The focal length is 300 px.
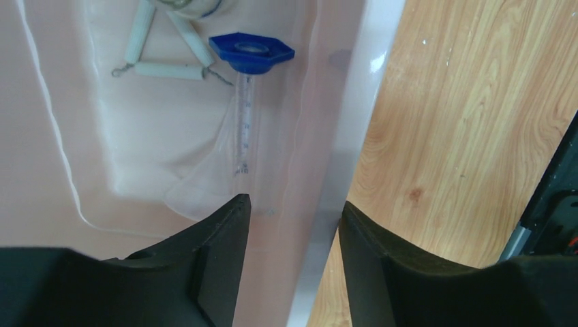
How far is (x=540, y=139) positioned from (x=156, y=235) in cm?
36.1

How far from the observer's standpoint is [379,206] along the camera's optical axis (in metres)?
0.30

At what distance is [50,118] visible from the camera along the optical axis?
0.21m

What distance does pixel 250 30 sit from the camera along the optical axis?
0.711ft

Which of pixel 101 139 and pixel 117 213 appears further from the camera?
pixel 117 213

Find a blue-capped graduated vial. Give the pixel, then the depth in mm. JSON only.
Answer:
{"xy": [246, 102], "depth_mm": 244}

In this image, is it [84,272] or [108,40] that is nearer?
[84,272]

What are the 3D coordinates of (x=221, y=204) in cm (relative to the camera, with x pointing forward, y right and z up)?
(29.4, -7.2, -3.8)

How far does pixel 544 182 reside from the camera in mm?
283

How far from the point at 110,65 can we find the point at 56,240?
14.7cm

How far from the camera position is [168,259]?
0.07 metres

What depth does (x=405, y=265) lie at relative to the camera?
0.222 ft

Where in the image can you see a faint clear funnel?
(205, 184)

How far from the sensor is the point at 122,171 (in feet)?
0.92

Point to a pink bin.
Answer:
(320,136)

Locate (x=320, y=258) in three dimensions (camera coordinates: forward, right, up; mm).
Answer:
(133, 12, -41)

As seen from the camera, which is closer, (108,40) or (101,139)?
(108,40)

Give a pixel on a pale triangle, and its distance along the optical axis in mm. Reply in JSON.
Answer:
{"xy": [167, 70], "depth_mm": 229}

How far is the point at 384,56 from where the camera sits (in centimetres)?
9.2

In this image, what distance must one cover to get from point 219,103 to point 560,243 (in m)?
0.38

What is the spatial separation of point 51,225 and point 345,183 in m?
0.25
